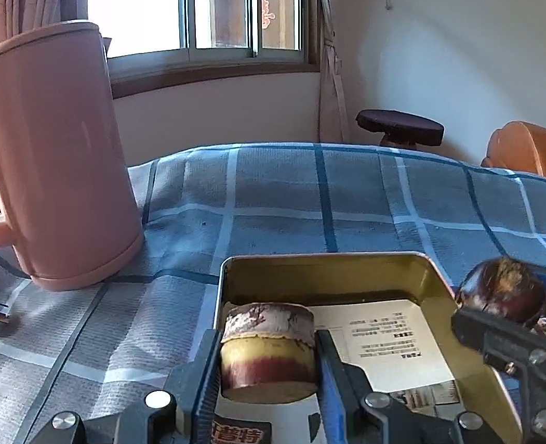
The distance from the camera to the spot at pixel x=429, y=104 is 221.0 cm.
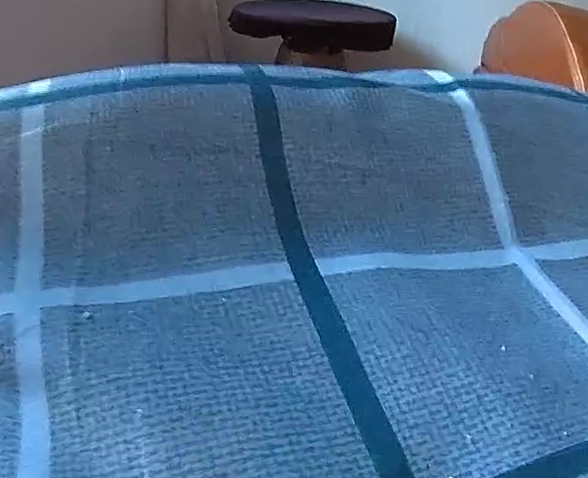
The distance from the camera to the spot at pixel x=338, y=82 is 25.7 cm.
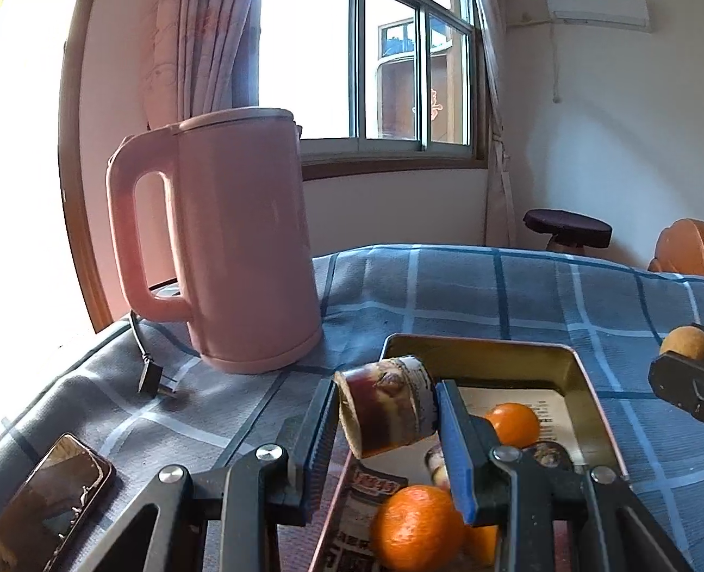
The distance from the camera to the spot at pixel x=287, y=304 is 30.0 cm.
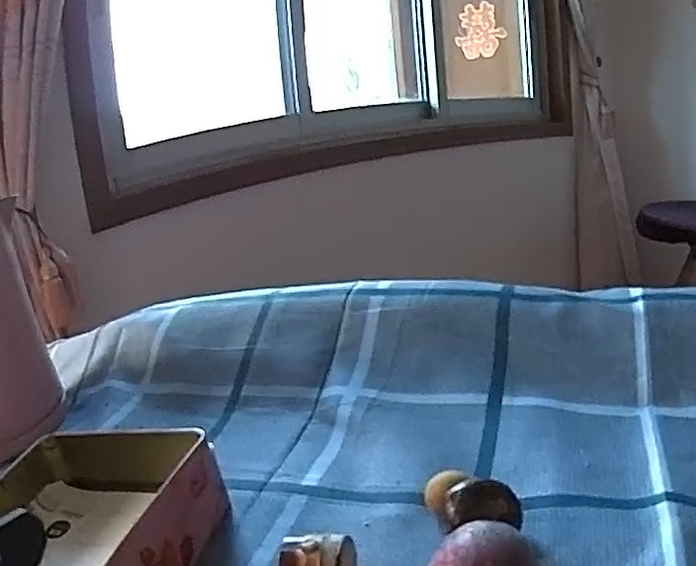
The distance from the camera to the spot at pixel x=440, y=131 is 189.8 cm.
